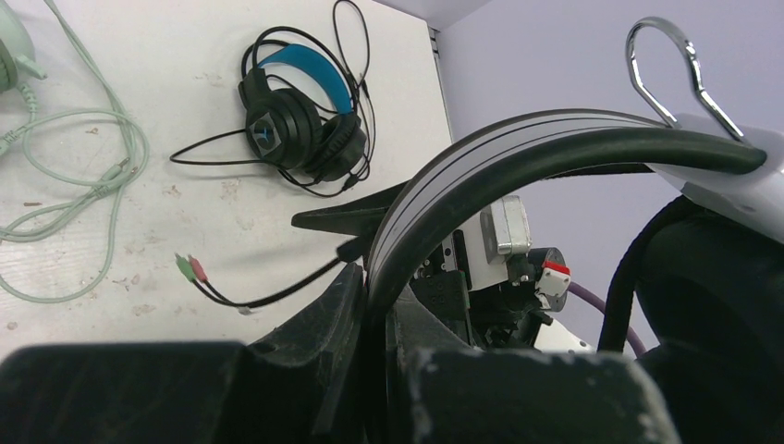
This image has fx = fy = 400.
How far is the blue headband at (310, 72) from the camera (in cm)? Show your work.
Physical size ≈ 12.4 cm
Opposite edges: (276, 52), (348, 94)
Apparent size = √((348 - 276)² + (94 - 52)²) = 83 px
Depth = focal length × physical size / apparent size = 400 × 12.4 / 83 = 59.8 cm
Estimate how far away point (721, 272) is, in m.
0.118
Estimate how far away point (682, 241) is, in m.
0.131
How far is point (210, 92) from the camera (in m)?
0.509
